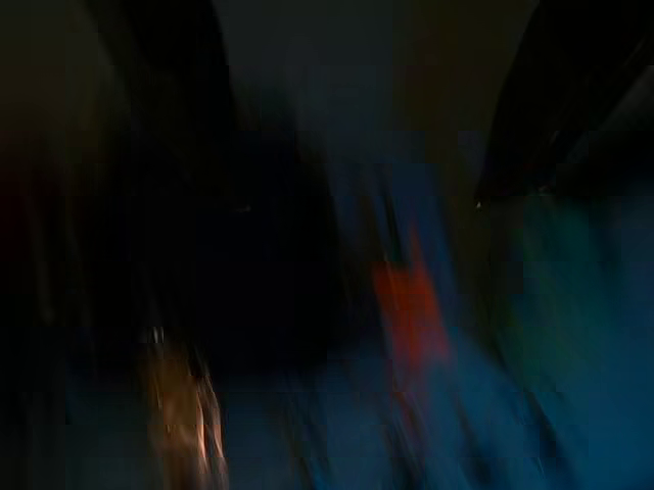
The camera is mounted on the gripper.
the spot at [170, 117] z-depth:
0.068 m
